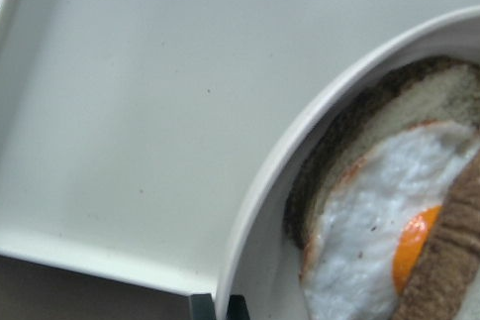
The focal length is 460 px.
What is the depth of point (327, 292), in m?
0.159
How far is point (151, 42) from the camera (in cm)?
21.9
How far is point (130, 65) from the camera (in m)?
0.217
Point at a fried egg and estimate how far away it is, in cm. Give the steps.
Position in the image: (369, 233)
Endpoints: (329, 194), (422, 243)
Apparent span = √((422 − 329)² + (243 − 194)²) = 105 px
Real span ≈ 3.5 cm
Distance from the camera = focal length × real span ÷ apparent span = 460 × 3.5 ÷ 105 = 15.3 cm
